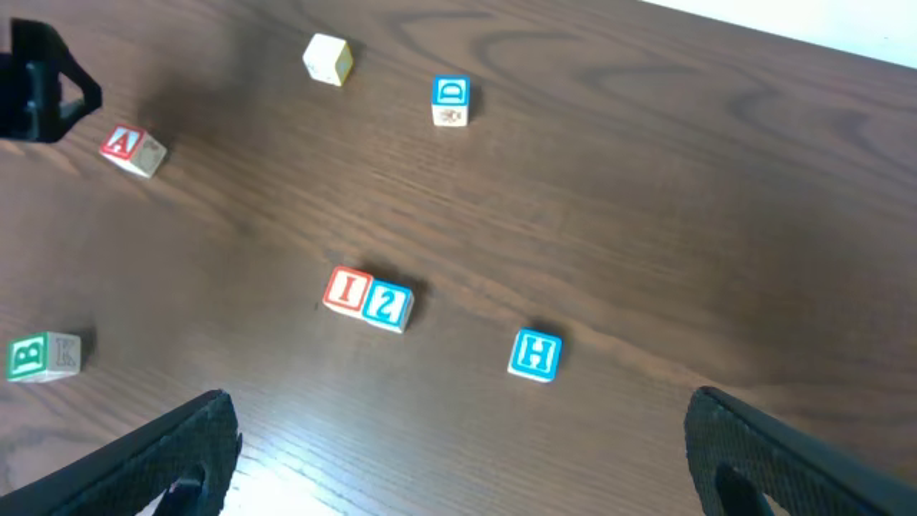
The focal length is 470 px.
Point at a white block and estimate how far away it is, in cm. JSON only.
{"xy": [325, 58], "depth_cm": 40.4}
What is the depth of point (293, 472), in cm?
33.5
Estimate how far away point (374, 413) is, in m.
0.35
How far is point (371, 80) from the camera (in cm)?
43.3
